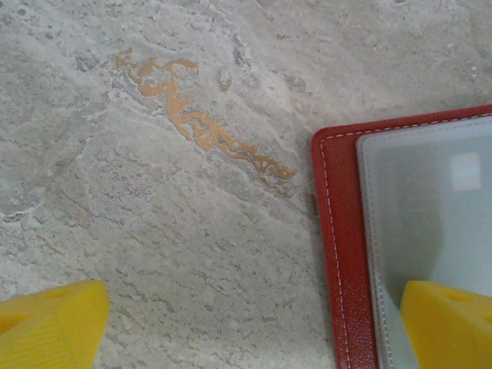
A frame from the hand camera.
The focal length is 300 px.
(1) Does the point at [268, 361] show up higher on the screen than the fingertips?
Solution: no
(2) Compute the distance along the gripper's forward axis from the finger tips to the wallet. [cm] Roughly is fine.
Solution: 2
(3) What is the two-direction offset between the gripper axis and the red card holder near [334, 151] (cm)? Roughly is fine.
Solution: right by 3, up by 4
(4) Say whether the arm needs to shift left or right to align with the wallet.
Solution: right
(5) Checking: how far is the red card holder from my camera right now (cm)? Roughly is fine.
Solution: 10
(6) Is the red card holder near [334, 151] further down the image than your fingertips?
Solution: no
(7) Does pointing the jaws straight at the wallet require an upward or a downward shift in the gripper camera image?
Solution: up
